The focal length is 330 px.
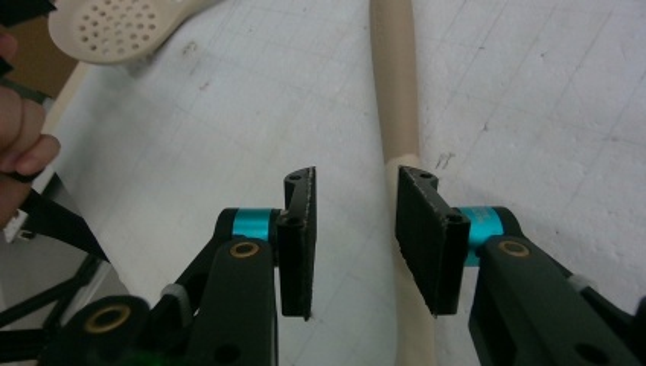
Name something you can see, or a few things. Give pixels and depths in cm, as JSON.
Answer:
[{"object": "slotted spatula", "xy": [396, 84], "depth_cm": 15.6}]

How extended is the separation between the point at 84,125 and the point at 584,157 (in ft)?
1.334

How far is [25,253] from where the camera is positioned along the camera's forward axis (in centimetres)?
173.6

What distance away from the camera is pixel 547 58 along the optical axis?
5.30 inches

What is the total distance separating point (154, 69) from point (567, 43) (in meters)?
0.305

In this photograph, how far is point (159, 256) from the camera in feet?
0.712

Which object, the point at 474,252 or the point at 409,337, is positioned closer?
the point at 474,252

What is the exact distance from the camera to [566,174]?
119 millimetres

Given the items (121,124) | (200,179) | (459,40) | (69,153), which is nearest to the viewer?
(459,40)

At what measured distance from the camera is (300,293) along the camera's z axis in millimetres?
81

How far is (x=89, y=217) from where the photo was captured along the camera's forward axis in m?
0.277

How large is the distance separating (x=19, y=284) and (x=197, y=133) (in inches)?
83.22

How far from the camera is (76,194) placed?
11.85 inches

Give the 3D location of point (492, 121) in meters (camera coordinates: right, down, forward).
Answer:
(0.071, -0.026, 0.138)

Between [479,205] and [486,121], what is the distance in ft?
0.120

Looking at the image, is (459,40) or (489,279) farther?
(459,40)

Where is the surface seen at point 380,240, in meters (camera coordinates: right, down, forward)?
(0.025, 0.026, 0.146)

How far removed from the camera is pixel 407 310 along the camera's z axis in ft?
0.416
